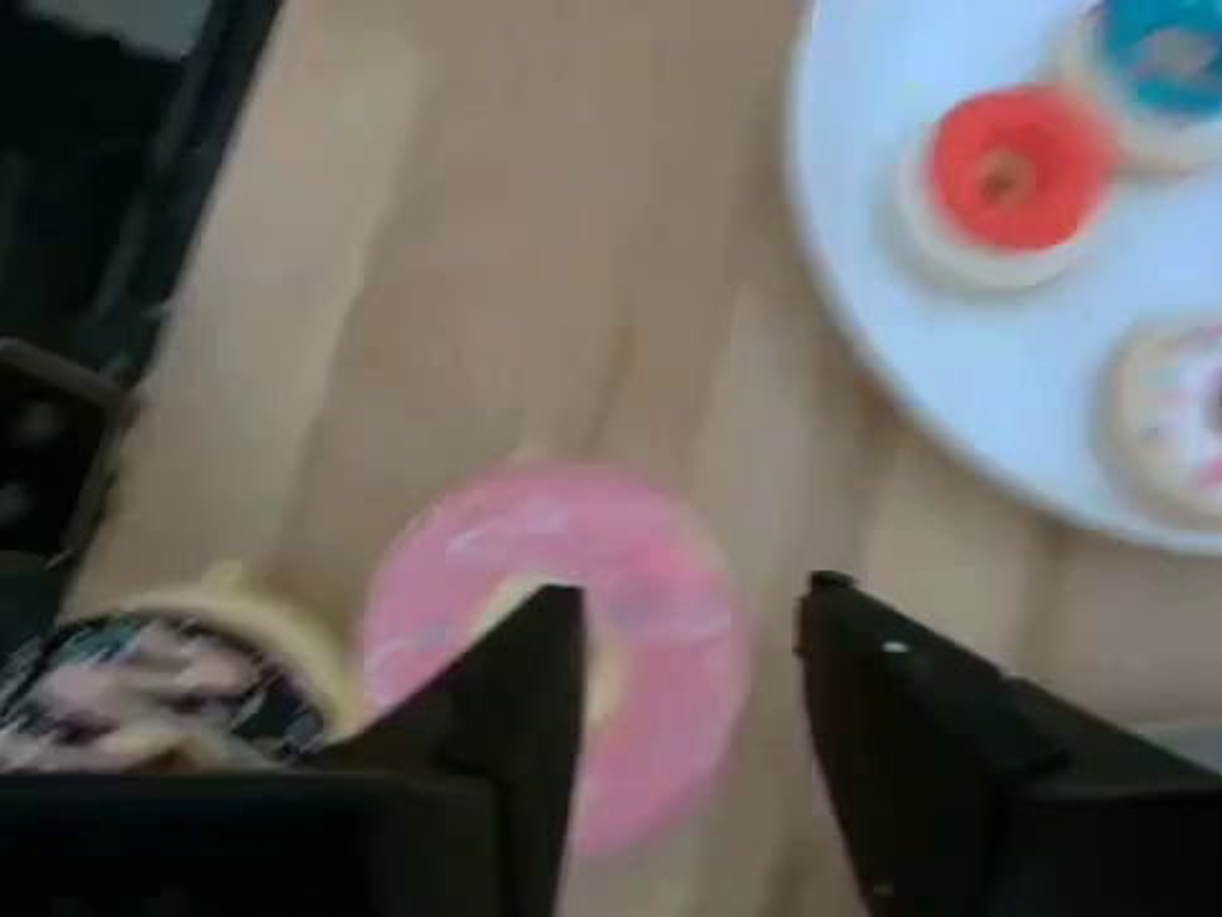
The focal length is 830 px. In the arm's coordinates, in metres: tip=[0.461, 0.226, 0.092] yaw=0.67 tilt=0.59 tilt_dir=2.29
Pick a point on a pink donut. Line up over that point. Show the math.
Pink donut: at (673, 617)
Going straight down, the gripper lands at: (672, 621)
Error right in the image ≈ 0.000 m
Error up in the image ≈ 0.001 m
Image right, in the arm's axes = (cos(yaw), sin(yaw)) = (cos(0.67), sin(0.67)) = (0.784, 0.621)
Image up, in the arm's axes = (-sin(yaw), cos(yaw)) = (-0.621, 0.784)
Move = error right * image right + error up * image up = 0.000 * (0.784, 0.621) + 0.001 * (-0.621, 0.784) = (-0.001, 0.001) m
Target = tip + move = (0.461, 0.226) + (-0.001, 0.001) = (0.460, 0.227) m
Distance to move = sqrt((-0.001)^2 + 0.001^2) = 0.001 m
Lined up before the move (within 0.02 m)? 0.001 < 0.02, so yes
